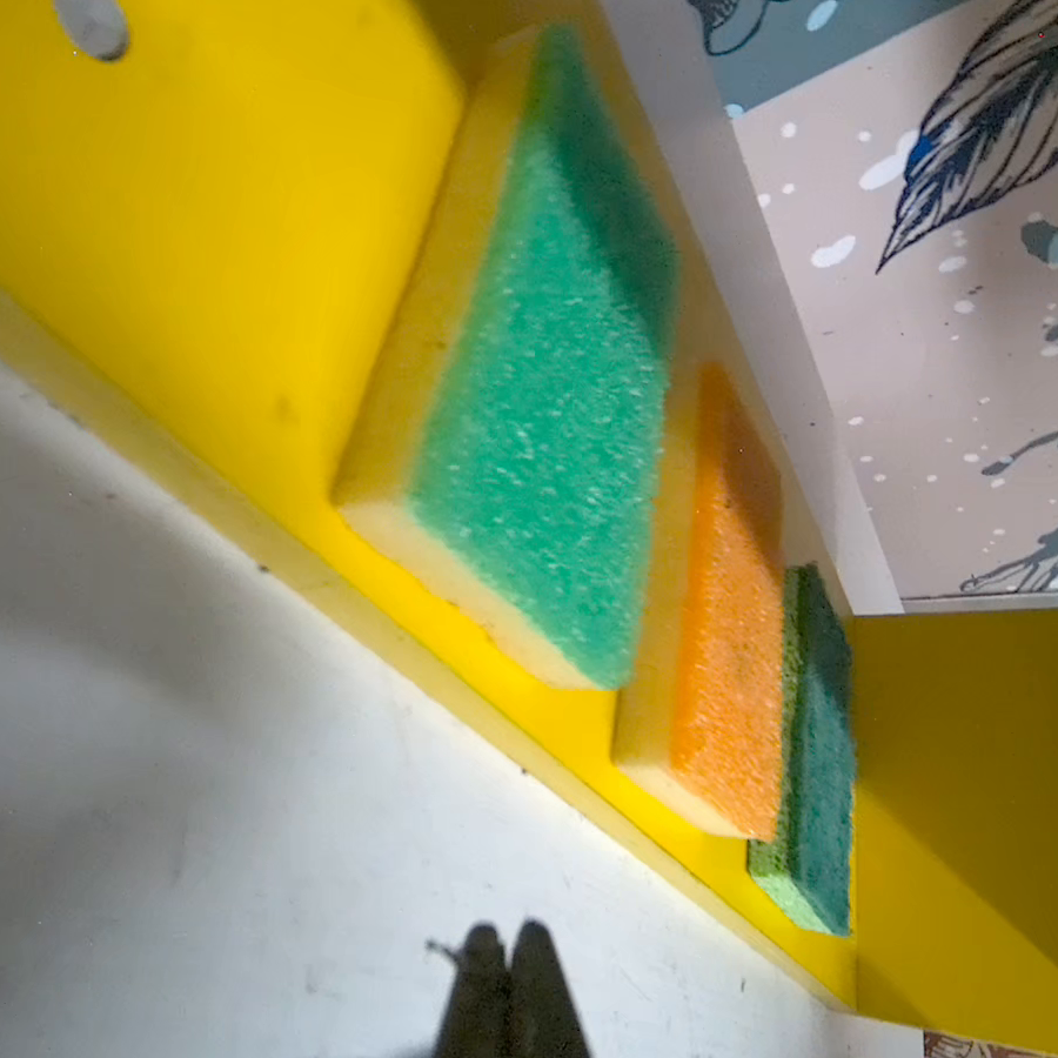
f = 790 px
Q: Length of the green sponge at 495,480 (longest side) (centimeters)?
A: ~12cm
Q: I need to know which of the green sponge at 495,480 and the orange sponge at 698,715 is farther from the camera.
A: The orange sponge
